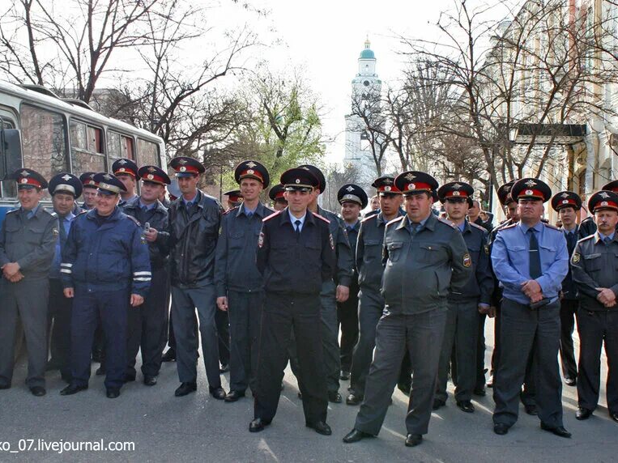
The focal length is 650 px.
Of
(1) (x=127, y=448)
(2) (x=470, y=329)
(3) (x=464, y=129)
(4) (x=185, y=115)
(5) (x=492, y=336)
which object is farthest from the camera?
(4) (x=185, y=115)

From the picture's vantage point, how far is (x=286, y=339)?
5223 millimetres

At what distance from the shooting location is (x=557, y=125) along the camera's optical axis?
1543cm

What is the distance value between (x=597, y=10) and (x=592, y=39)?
23.7 feet

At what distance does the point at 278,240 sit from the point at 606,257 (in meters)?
2.97

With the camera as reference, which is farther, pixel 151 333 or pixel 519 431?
pixel 151 333

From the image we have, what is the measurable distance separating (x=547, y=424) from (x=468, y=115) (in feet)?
40.4

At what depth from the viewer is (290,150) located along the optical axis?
146 feet

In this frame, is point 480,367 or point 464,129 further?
point 464,129

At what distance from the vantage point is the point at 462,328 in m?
6.13

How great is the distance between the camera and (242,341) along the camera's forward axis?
6.12m

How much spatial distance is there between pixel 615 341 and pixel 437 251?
80.5 inches

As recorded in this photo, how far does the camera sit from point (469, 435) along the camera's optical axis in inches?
207

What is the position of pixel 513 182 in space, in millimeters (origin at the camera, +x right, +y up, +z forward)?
(2688, 645, 8545)

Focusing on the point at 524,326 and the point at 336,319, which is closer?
the point at 524,326

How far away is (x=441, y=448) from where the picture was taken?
4.89m

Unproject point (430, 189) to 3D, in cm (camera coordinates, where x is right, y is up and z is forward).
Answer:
(96, 33, 514)

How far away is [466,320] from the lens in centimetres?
612

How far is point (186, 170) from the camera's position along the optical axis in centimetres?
636

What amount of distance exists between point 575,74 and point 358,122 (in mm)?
18744

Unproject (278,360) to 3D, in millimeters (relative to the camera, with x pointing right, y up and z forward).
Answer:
(-247, -1035, 5199)

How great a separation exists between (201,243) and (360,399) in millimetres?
2117

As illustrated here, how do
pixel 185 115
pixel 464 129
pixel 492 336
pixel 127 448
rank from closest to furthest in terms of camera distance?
pixel 127 448 < pixel 492 336 < pixel 464 129 < pixel 185 115
